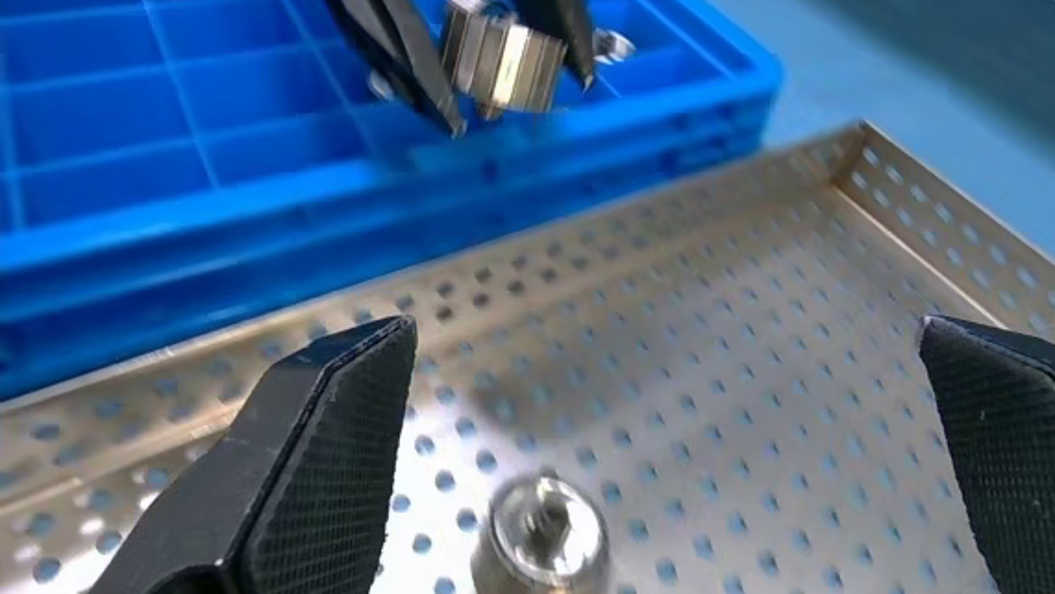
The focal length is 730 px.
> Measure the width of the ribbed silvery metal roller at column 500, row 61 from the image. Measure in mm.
about 26 mm
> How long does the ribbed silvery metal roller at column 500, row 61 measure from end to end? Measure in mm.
about 38 mm
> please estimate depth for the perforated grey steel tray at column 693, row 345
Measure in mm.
about 286 mm
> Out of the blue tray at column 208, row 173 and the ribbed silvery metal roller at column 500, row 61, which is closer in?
the ribbed silvery metal roller
